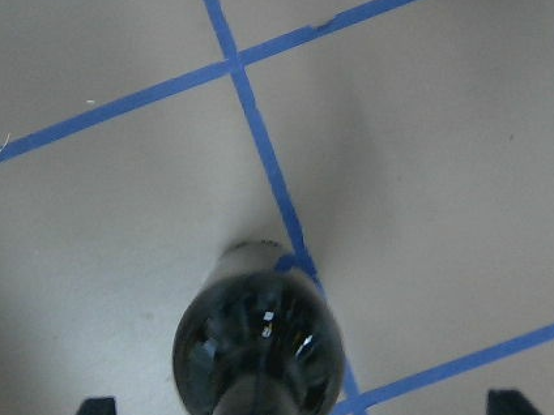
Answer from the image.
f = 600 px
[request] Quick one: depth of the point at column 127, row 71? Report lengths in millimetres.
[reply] ~387 millimetres
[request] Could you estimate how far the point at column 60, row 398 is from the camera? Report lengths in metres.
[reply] ~0.411 metres
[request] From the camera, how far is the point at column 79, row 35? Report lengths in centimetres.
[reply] ~38.4 centimetres
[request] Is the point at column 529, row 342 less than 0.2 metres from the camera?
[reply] no
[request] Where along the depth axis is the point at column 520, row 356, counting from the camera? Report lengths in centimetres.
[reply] ~41.3 centimetres
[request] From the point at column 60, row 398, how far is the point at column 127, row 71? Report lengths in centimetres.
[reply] ~22.5 centimetres
